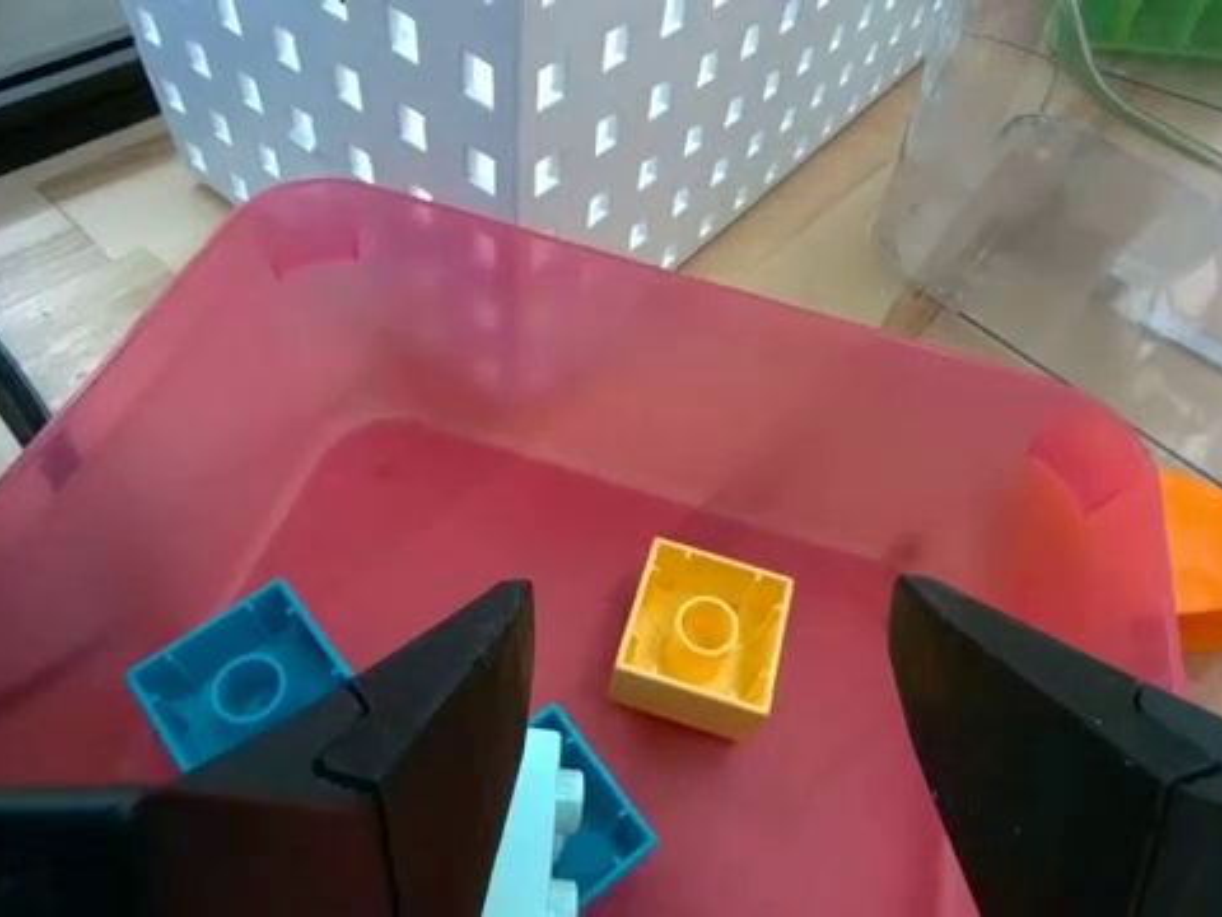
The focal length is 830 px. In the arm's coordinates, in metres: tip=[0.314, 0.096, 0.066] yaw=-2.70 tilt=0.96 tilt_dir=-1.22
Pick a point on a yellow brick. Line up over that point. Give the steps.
Yellow brick: at (706, 632)
Spot straight below the gripper: (640, 772)
Error right in the picture ~ 0.011 m
Error up in the picture ~ 0.024 m
Picture right, in the arm's axes = (cos(yaw), sin(yaw)) = (cos(-2.70), sin(-2.70)) = (-0.904, -0.427)
Picture up, in the arm's axes = (-sin(yaw), cos(yaw)) = (0.427, -0.904)
Move = error right * picture right + error up * picture up = 0.011 * (-0.904, -0.427) + 0.024 * (0.427, -0.904) = (0.000, -0.026) m
New position = tip + move = (0.314, 0.096) + (0.000, -0.026) = (0.314, 0.070) m
Length of the move = sqrt(0.000**2 + (-0.026)**2) = 0.026 m
Lined up before moving (within 0.02 m)? 0.026 >= 0.02, so no
